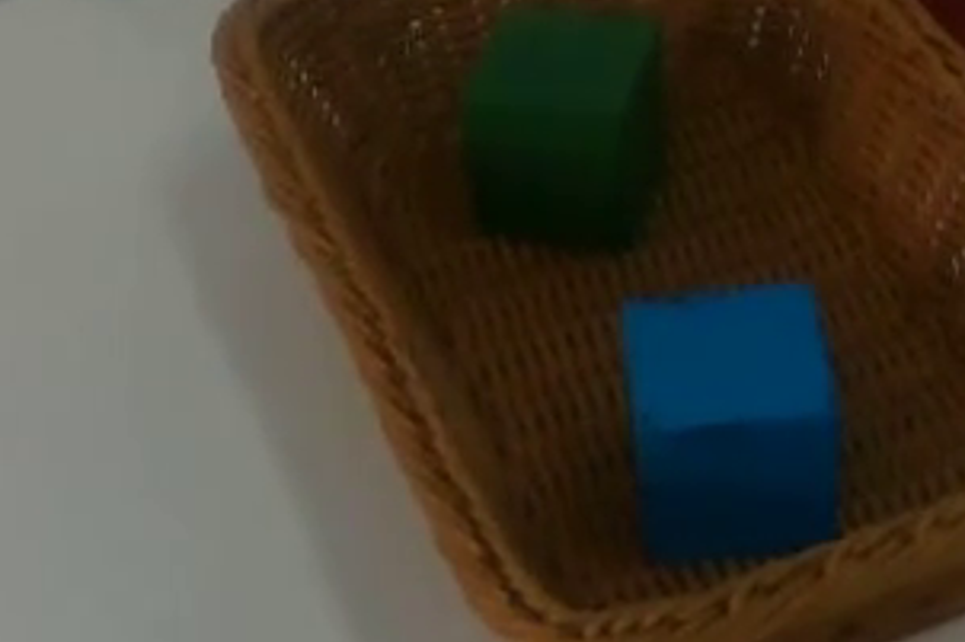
To carry the blue cube at 726,372 over to the green cube at 563,132, should the arm head toward the left side of the frame?
yes

If you slide a card upward over the picture from the bottom, which of the green cube at 563,132 or the blue cube at 726,372 disappears later?
the green cube

If a robot used the blue cube at 726,372's position as its estimate of where the green cube at 563,132 is, which way would that estimate be off in the image, right or left?
right

